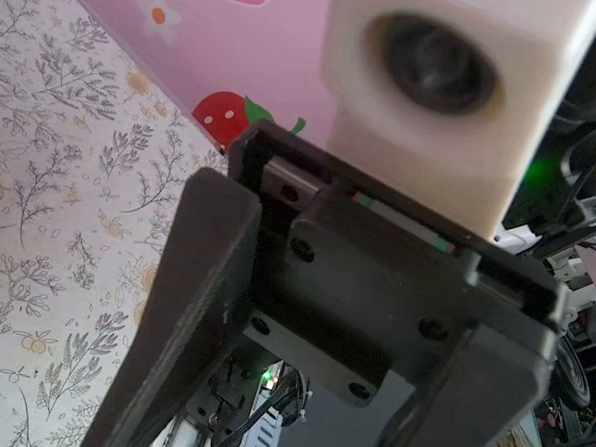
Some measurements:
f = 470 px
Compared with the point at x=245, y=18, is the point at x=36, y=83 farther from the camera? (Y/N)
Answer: N
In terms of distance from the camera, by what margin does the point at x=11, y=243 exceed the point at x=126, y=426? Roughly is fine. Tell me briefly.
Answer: Around 27cm deeper.
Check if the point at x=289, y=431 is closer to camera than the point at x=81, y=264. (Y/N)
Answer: N
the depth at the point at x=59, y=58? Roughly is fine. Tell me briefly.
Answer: It's about 52cm away.
